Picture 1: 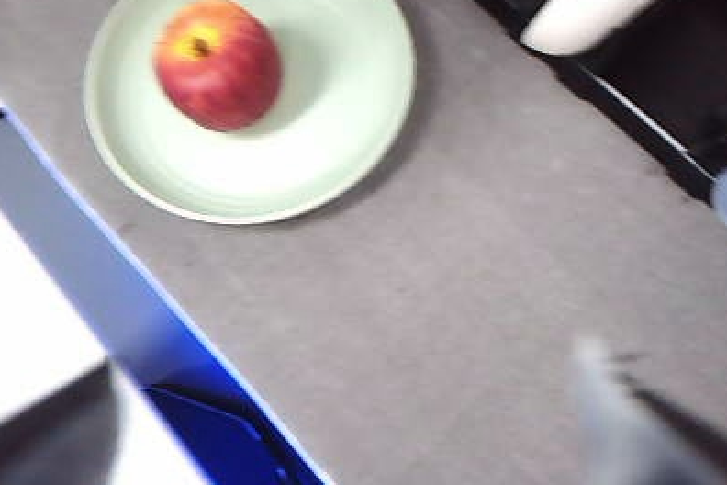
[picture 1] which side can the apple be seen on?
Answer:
Left.
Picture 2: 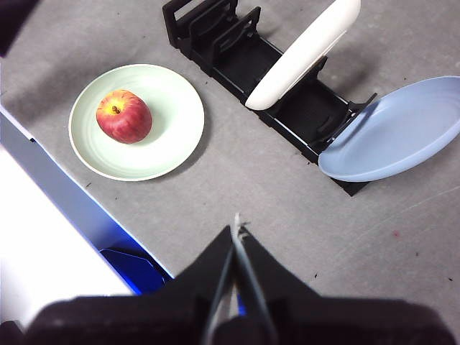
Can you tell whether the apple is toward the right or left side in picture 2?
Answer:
Left.
